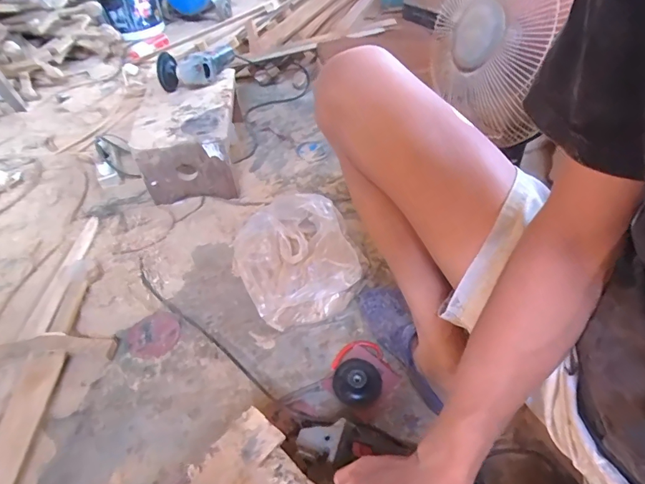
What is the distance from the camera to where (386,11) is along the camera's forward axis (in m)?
1.90

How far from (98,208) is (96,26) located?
1068 millimetres

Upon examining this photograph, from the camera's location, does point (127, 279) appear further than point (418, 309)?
Yes

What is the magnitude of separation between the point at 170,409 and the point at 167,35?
6.049ft

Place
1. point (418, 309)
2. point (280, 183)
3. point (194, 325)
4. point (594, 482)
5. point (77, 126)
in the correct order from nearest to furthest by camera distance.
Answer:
point (594, 482) < point (418, 309) < point (194, 325) < point (280, 183) < point (77, 126)

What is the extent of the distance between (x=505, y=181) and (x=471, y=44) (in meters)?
0.36

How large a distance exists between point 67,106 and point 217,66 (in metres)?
0.69

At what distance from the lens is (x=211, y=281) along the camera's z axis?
923mm

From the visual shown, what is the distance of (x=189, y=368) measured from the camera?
0.77 meters

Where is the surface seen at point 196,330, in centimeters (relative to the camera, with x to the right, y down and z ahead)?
(-25.8, 18.1, 83.8)

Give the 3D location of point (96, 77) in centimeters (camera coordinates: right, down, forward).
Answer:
(-89.1, -65.0, 162.0)

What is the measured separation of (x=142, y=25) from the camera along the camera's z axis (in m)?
1.91

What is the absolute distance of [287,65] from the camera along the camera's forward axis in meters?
1.46

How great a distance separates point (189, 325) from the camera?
845 mm

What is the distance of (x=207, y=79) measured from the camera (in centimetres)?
108.5

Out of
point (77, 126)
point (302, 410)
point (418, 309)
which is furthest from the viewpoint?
point (77, 126)

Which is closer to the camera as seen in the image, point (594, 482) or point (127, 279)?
point (594, 482)

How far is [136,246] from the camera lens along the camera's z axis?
0.97 metres

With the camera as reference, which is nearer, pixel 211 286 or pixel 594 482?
pixel 594 482

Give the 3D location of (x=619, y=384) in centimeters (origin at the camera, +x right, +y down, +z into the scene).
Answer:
(24.0, 11.5, 33.1)

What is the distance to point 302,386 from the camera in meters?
0.73

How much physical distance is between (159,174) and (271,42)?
706mm

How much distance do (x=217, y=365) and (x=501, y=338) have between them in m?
0.55
